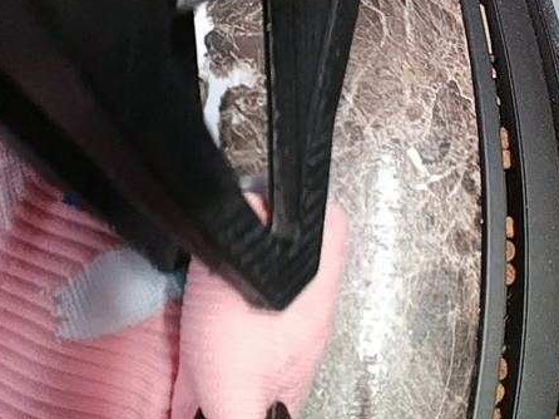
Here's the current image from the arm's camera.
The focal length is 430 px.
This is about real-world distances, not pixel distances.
**How far is point (532,159) away from point (49,236)? Use a full sentence.**
Point (49,236) lies at a distance from point (532,159) of about 16.9 cm.

**does point (297,183) sit further than 4 cm away from the lens
True or false?**
true

**Find the depth of point (509,409). Tell me briefly.**
The depth of point (509,409) is 12.6 cm.

**Find the depth of point (217,314). Tell me briefly.**
The depth of point (217,314) is 8.7 cm.

**depth of point (296,233)
Tell me briefly.**
Measured from the camera, point (296,233) is 8.4 cm away.

**So is point (49,236) further from the camera than 6.9 cm, would you say? True or false?**
true

**Quick one: depth of point (532,159)? Use a full sentence.**
From the viewpoint of this photo, point (532,159) is 15.0 cm away.

